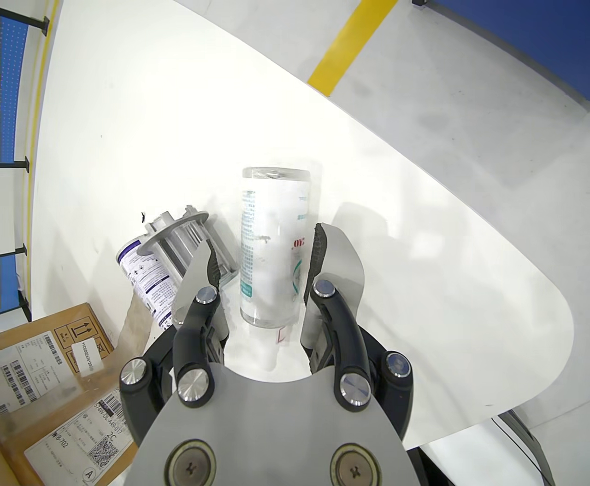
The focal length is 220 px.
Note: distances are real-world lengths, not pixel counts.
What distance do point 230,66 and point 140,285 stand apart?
0.169 m

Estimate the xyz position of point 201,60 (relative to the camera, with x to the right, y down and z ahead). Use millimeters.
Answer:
(-58, -129, 156)

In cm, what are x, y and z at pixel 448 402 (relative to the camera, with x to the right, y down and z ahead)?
(9.8, 9.6, 12.0)

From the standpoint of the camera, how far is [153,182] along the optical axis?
0.685ft

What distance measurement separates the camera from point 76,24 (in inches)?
8.94

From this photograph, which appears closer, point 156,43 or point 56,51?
point 156,43

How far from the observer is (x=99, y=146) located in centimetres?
24.4

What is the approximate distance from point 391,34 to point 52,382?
42.90 inches

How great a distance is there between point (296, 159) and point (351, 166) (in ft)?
0.114

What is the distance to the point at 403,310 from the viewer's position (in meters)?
0.124

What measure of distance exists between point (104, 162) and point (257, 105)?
8.25 inches

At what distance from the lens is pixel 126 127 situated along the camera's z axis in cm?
21.3

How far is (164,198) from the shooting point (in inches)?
8.09

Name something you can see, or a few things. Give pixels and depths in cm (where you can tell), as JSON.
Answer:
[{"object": "white labelled can", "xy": [144, 275], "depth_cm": 16.9}, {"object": "clear labelled bottle", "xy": [274, 239]}]

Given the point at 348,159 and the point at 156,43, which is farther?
the point at 156,43

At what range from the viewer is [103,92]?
22.3 cm

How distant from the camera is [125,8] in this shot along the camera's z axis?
0.602 ft

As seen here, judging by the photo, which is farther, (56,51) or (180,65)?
(56,51)
